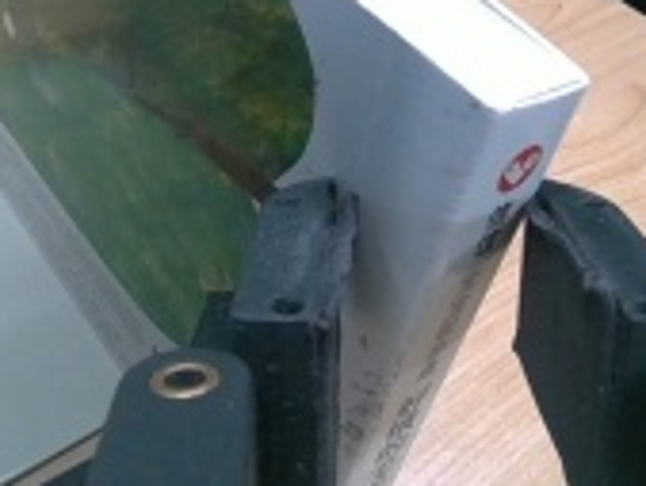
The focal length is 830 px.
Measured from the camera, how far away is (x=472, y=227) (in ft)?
0.287

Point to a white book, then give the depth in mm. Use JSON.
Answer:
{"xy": [414, 66], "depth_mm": 80}

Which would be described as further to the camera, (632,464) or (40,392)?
(40,392)

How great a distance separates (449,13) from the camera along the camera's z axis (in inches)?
3.36

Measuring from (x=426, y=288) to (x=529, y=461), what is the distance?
5.28 inches

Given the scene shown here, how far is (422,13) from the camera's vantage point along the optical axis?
0.277 ft

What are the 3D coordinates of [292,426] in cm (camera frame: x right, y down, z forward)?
(-0.3, 1.6, 7.5)

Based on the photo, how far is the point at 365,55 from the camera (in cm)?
8.5

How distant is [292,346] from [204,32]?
55 mm

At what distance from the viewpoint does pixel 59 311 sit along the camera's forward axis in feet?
0.680

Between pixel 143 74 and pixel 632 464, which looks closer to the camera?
pixel 632 464

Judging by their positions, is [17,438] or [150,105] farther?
[17,438]

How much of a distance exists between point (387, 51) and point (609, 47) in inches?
12.52

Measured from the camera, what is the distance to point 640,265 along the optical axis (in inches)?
3.15

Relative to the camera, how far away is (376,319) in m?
0.098

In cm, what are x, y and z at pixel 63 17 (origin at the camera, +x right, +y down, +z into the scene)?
(-5.1, -4.4, 16.2)

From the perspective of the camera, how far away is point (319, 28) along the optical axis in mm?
90

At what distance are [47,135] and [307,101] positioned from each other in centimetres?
11.2
